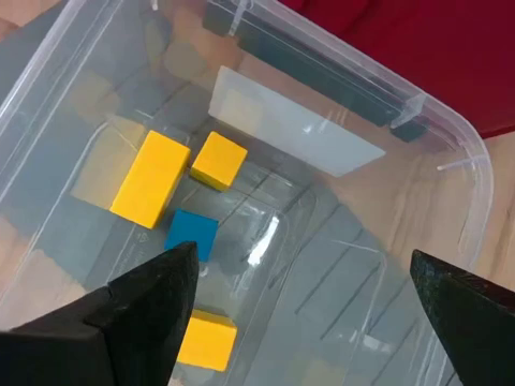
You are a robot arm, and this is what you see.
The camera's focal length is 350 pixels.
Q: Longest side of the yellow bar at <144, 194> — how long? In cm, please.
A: 6.1
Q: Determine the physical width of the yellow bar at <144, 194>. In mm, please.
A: 33
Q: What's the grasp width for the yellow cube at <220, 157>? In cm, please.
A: 3.0
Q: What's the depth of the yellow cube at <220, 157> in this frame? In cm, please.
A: 25.1
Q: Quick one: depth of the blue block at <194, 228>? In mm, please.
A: 253
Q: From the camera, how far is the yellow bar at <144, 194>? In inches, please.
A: 9.2
